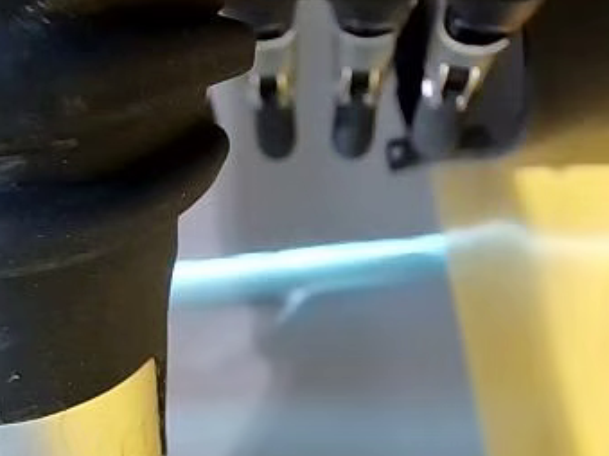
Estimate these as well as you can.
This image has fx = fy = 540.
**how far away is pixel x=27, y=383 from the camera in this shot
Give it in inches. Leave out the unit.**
2.4

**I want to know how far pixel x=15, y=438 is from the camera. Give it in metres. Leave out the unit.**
0.064

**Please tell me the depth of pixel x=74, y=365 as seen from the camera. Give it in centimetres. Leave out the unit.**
6.2

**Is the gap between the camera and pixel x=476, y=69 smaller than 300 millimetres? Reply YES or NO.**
YES

